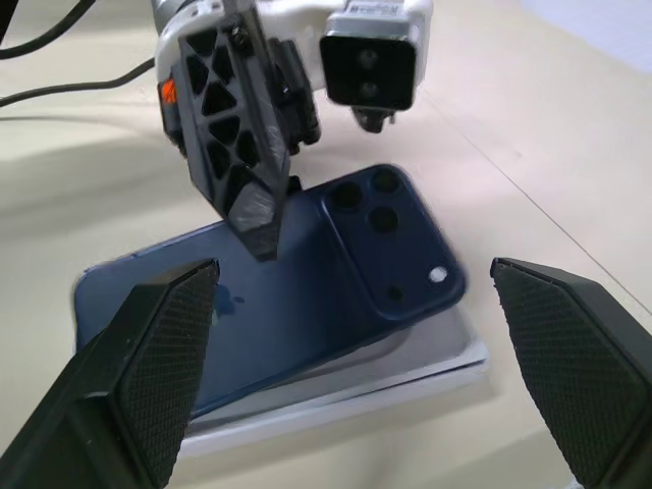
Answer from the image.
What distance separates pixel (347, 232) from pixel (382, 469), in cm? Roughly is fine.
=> 10cm
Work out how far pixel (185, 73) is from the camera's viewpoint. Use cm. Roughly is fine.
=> 13cm
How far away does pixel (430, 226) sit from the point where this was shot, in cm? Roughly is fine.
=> 17cm
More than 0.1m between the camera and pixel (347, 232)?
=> Yes
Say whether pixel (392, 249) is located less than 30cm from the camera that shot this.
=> Yes
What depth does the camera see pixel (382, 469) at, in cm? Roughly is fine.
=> 16cm
